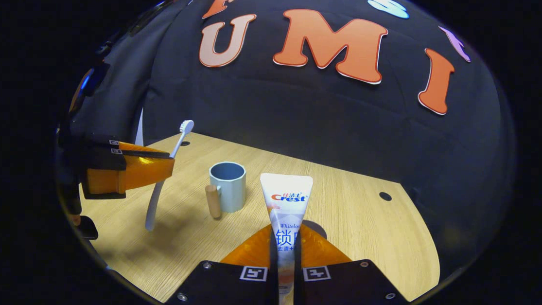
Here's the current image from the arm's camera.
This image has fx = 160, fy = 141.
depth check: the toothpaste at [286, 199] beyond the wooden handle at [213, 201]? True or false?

False

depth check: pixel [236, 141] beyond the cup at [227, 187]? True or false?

True

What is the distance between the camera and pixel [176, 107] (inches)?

27.5 in

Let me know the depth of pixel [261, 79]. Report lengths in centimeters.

50.4 cm

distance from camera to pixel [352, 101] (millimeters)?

426 mm

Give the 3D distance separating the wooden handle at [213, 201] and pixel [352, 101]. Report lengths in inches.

19.4 in

